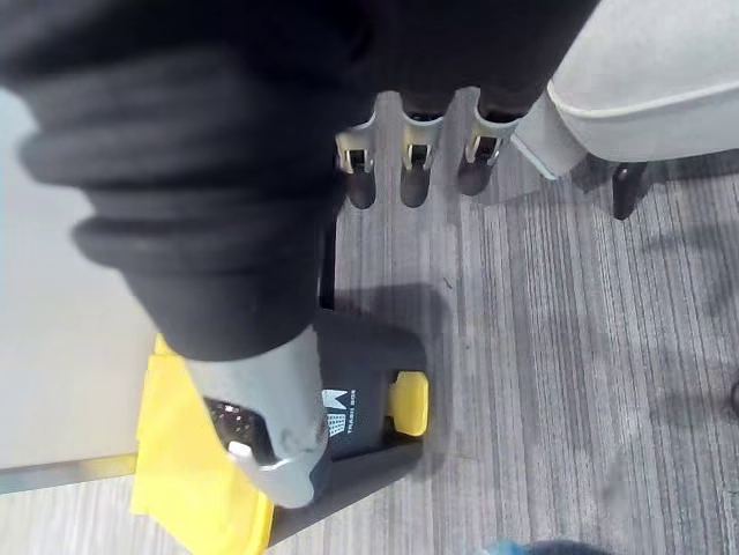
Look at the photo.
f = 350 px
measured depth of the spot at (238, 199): 43mm.
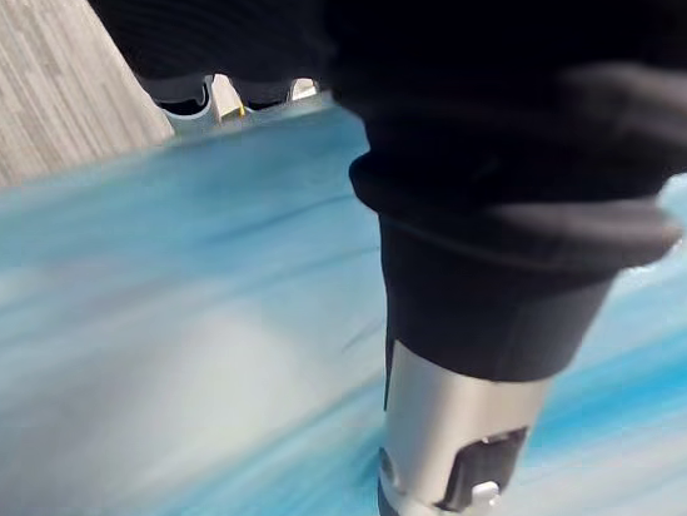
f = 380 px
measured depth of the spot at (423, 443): 69mm.
